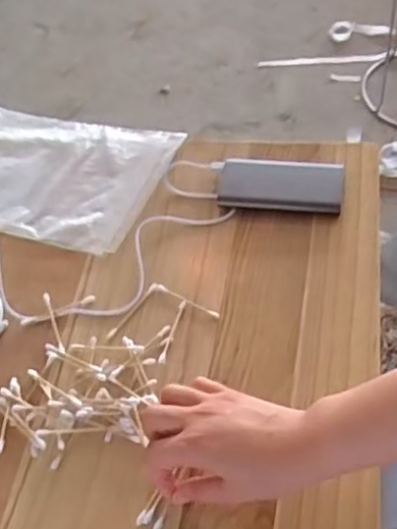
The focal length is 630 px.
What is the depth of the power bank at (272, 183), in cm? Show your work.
Endpoints: (216, 183), (344, 190)
Actual size ≈ 13.9 cm
Apparent size = √((344 − 216)² + (190 − 183)²) = 128 px
Depth = focal length × actual size ÷ apparent size = 630 × 13.9 ÷ 128 = 68.4 cm
